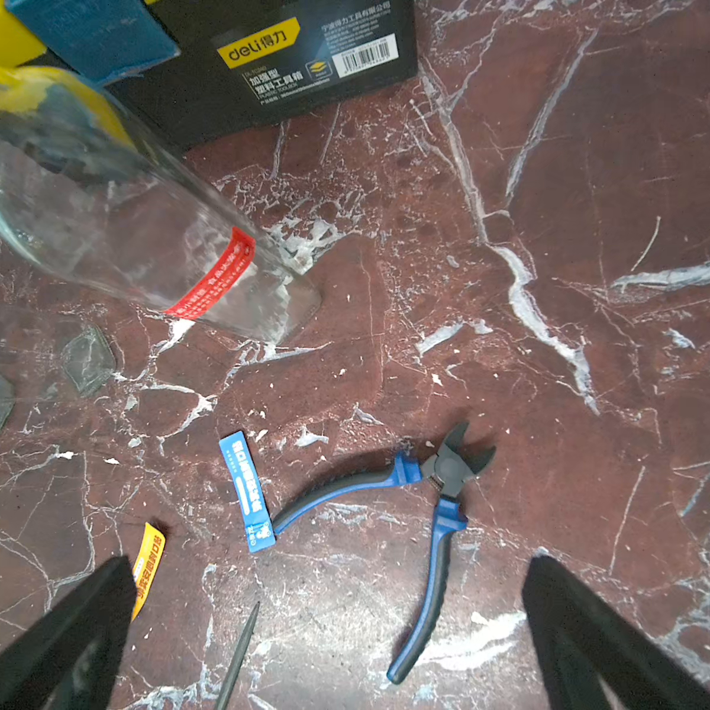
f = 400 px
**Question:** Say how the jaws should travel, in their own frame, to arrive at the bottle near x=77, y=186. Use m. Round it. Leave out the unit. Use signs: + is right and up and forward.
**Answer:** (-0.08, 0.07, 0.07)

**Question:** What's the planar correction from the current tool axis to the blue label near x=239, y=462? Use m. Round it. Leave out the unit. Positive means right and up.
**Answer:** (-0.07, -0.12)

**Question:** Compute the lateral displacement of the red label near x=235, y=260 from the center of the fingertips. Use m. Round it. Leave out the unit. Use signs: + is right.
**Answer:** -0.04

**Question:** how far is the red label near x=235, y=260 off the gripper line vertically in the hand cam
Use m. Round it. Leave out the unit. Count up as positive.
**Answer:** 0.04

